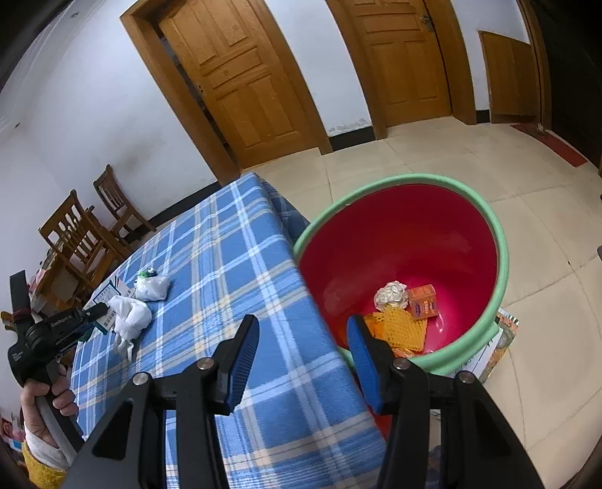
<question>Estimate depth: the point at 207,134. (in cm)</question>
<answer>Maybe 161.4cm.</answer>
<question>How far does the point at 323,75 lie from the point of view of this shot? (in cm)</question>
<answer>Maybe 118.9cm.</answer>
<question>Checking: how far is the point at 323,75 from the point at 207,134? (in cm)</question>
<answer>Approximately 105.0cm.</answer>
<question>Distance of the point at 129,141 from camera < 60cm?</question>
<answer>No.</answer>
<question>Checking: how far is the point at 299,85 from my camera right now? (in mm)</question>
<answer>About 1260mm.</answer>
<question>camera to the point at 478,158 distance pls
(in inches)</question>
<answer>The depth is 40.4in.</answer>
